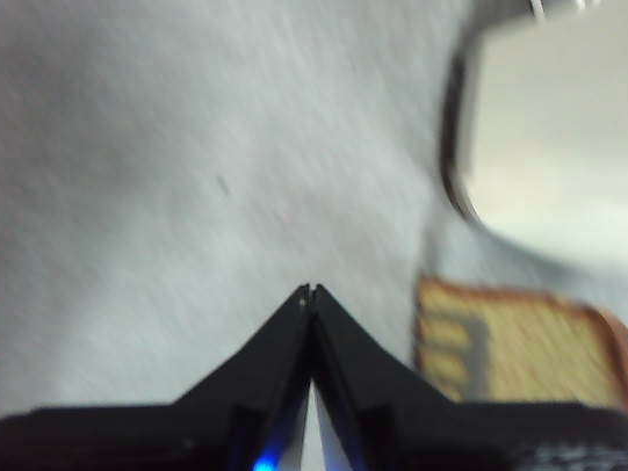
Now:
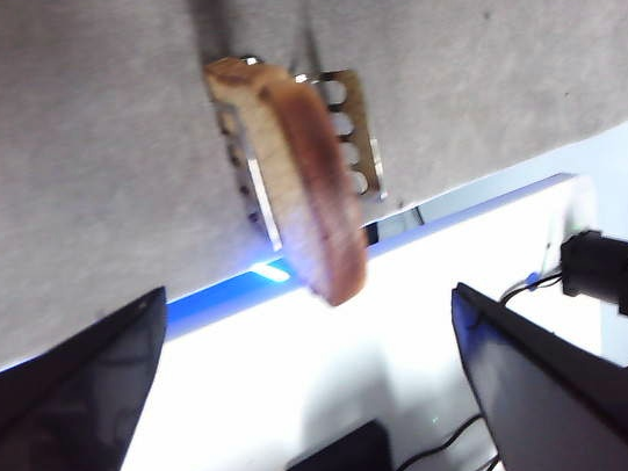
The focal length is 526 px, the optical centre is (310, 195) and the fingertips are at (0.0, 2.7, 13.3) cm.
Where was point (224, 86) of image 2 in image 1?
[467, 298]
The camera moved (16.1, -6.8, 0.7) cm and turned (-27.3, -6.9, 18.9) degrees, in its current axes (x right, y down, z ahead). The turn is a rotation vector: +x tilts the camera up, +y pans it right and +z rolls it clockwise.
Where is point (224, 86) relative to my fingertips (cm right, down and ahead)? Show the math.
Same point in image 1: (467, 298)
Lens distortion: small
Without the rotation = (467, 298) rotated by (27.3, 6.9, -18.9) degrees = (532, -30)
Disparity in x = 532 - 224 = 308 px
Pixels from centre = 532 - 310 = 222 px
Depth = (focal length × move right - pixels from centre × move ahead) / disparity = (526 × 16.1 - 222 × 0.7) / 308 = (8468.6 - 155.4) / 308 = 8313.2 / 308 = 27.0 cm
Right of the camera = (x - centre x) × depth / focal length = (224 - 310) × 27.0 / 526 = -4.4 cm
Down from the camera = (y - centre y) × depth / focal length = (86 - 195) × 27.0 / 526 = -5.6 cm
From the fingertips = (right, down, depth) - fingertips = (-4.4, -5.6, 27.0) - (0.0, 2.7, 13.3) = (-4.4, -8.3, 13.7) cm
If I closed now, would that point be between the fingertips? no
